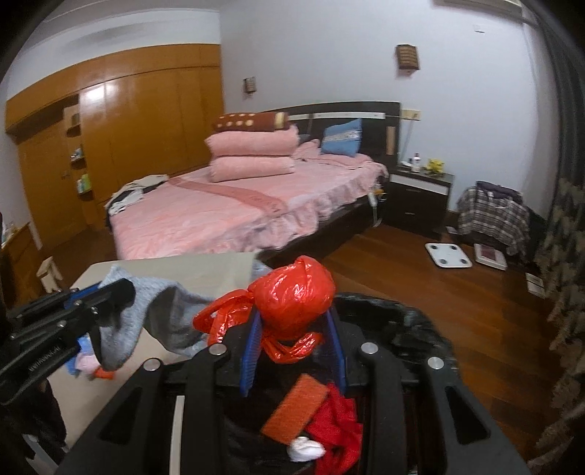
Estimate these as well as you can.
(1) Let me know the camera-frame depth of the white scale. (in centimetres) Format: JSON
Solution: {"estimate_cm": 126.8}
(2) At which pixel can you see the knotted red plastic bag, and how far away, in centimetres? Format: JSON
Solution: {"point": [296, 303], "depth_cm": 10.2}
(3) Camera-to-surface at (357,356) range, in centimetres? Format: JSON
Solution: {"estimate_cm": 7.6}
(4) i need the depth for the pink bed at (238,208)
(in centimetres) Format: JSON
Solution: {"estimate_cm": 97.9}
